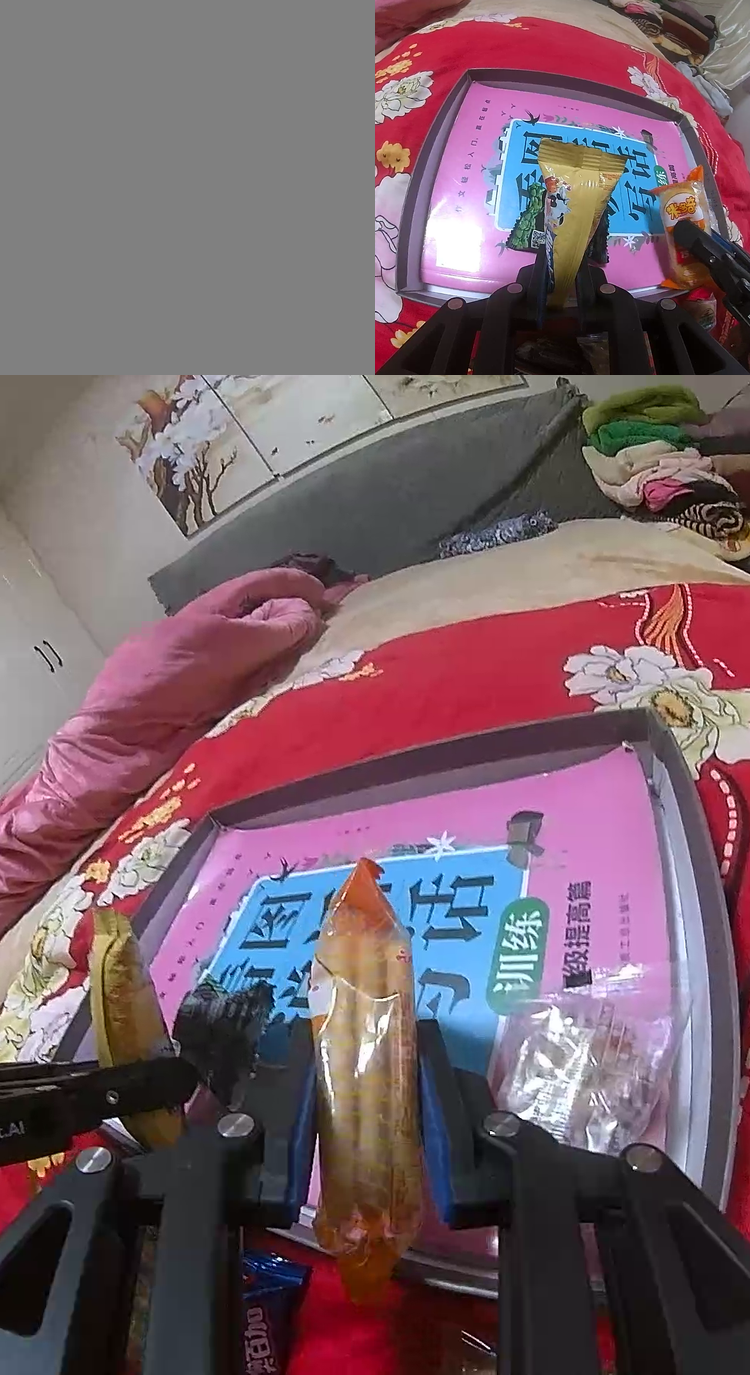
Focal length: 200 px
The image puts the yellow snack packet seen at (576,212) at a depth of 83 mm.
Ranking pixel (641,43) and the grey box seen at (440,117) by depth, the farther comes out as pixel (641,43).
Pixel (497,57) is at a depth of 245 mm.
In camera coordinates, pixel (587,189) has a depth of 83 mm.
